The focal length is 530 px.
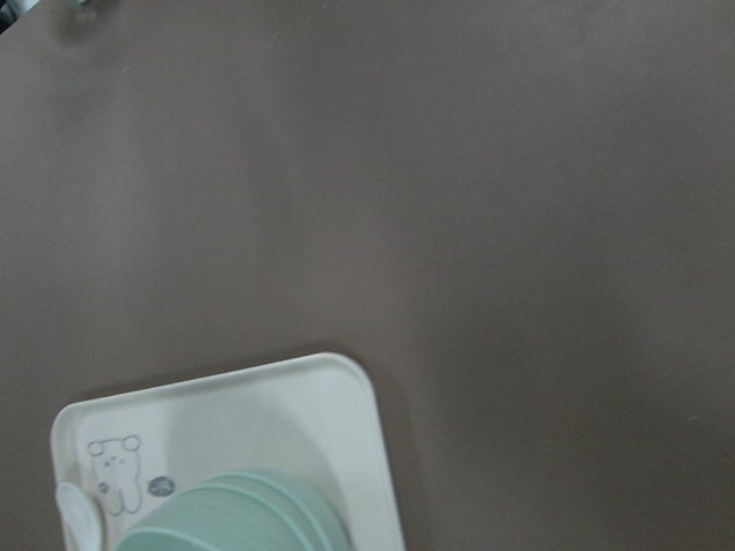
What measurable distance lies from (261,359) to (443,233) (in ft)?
0.525

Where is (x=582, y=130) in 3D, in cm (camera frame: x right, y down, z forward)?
(12.8, -8.6, 31.7)

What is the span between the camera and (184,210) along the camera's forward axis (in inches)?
16.19

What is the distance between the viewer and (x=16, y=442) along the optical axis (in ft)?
1.517

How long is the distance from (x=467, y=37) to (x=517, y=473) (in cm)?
27.6

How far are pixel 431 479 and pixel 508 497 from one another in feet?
0.159

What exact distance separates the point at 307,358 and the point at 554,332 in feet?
0.539

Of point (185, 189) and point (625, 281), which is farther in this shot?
point (185, 189)

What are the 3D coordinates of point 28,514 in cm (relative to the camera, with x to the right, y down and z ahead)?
(-29.3, 20.8, 45.4)

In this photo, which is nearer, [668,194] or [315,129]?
[668,194]

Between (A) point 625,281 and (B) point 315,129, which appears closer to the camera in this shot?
(A) point 625,281

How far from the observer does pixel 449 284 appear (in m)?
0.342

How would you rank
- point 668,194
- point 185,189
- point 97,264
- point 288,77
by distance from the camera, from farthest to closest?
1. point 97,264
2. point 185,189
3. point 288,77
4. point 668,194

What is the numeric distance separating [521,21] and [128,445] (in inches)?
16.56

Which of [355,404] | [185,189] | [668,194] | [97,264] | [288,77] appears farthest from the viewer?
[97,264]

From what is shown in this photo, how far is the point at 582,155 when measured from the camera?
317 mm

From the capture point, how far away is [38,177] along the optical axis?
463 millimetres

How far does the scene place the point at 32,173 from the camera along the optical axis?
0.466 metres

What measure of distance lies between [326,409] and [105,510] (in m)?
0.217

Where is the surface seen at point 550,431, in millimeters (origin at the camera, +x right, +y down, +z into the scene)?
(109, 94, 318)

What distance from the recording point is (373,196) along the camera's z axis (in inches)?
14.19

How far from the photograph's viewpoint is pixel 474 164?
0.338 metres

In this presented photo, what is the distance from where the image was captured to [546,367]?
321 millimetres
